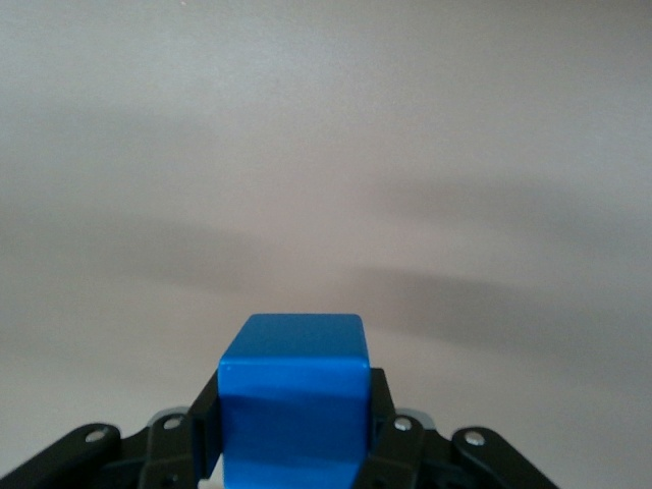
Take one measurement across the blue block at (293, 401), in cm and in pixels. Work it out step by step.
Real size ≈ 4.9 cm
Edge pixels: (221, 401), (369, 401)
Size in pixels = 369 − 221 = 148 px
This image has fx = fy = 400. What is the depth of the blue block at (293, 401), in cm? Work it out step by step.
Distance = focal length × real size / size in pixels = 400 × 4.9 / 148 = 13.2 cm
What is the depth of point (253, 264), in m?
0.334
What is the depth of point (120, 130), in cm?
31.6
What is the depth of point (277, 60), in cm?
28.3
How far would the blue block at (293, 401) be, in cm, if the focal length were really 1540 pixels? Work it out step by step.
Distance = focal length × real size / size in pixels = 1540 × 4.9 / 148 = 51.0 cm
